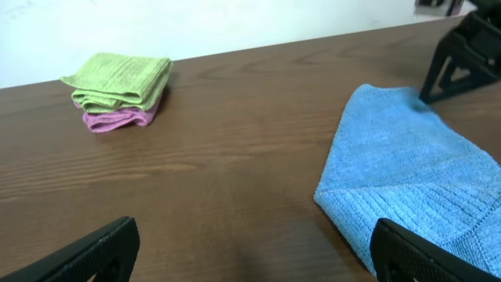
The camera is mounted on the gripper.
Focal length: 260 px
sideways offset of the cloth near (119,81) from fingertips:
Left: 0.21m
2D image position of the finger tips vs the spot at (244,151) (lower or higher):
Lower
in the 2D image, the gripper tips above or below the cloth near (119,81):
Below
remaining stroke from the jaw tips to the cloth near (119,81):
0.32m
